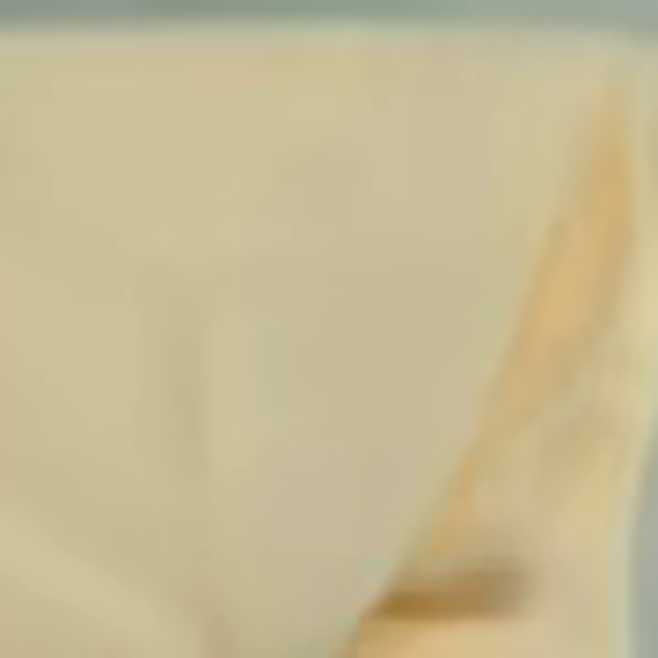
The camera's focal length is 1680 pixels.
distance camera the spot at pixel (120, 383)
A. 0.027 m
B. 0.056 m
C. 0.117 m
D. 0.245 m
D. 0.245 m

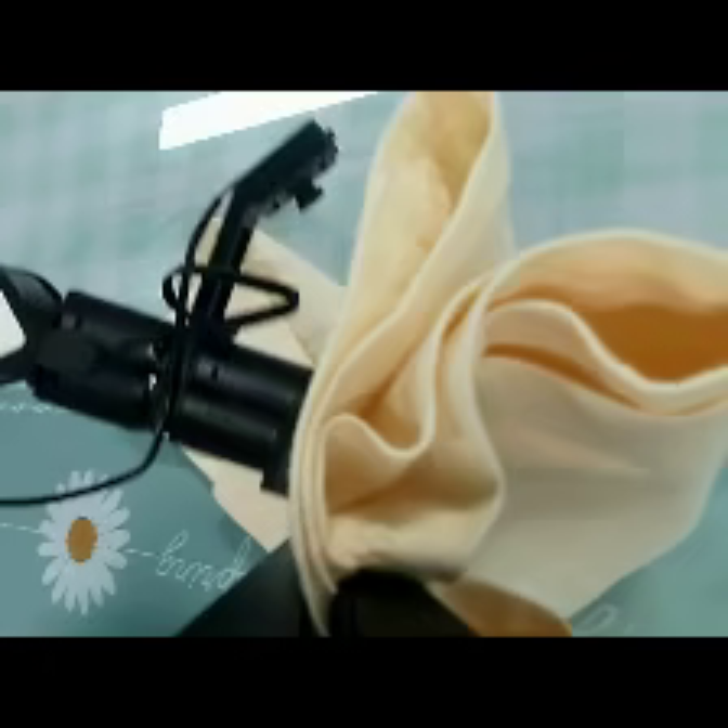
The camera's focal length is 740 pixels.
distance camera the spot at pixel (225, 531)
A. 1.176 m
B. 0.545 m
B. 0.545 m

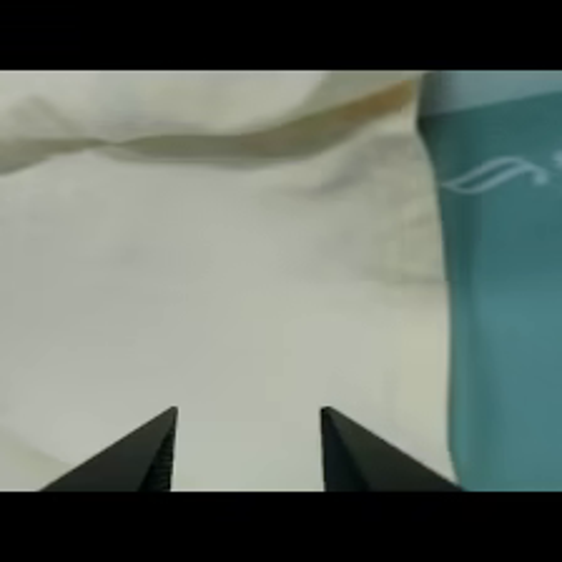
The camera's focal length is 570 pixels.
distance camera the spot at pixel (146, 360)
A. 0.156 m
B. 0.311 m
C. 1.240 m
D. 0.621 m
B. 0.311 m

